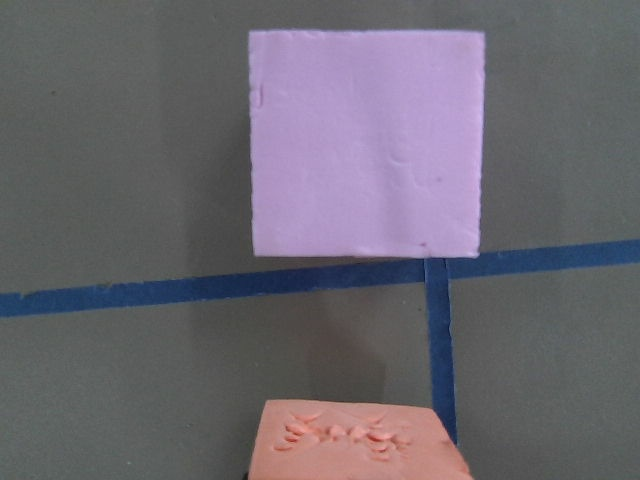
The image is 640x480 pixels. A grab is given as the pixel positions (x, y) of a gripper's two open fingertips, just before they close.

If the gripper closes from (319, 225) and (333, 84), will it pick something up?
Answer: No

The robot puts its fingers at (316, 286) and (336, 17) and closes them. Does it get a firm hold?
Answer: Yes

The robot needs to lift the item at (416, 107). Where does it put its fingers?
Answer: [[328, 26], [359, 277]]

